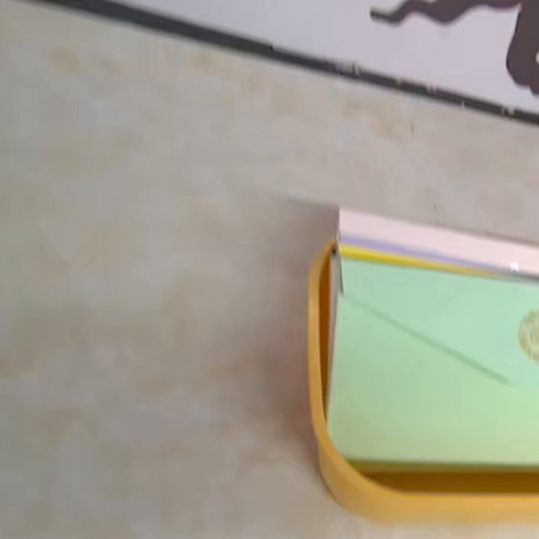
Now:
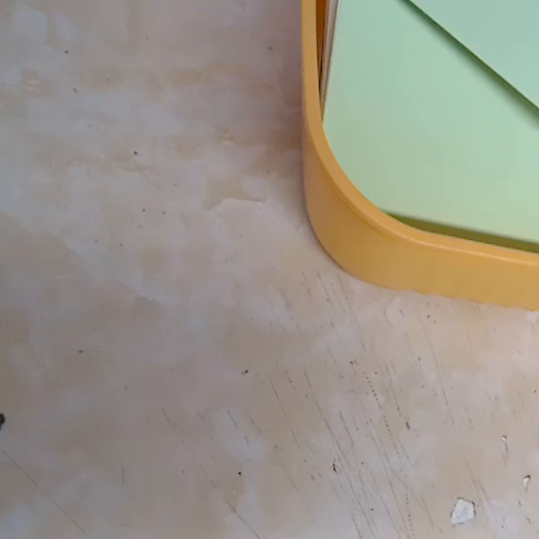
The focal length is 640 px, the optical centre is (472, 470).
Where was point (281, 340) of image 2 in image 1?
out of view
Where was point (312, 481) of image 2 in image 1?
out of view
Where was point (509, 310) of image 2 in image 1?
[498, 523]
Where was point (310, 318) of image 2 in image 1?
out of view
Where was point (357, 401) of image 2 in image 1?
out of view
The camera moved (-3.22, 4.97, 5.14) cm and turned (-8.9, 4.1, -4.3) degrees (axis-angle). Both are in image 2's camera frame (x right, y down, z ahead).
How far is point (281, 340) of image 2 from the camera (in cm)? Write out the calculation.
Same point in image 1: out of view, so can't triangulate
Depth by eye ≈ 29.1 cm
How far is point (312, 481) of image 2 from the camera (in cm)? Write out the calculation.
Same point in image 1: out of view, so can't triangulate
Depth by eye ≈ 28.4 cm
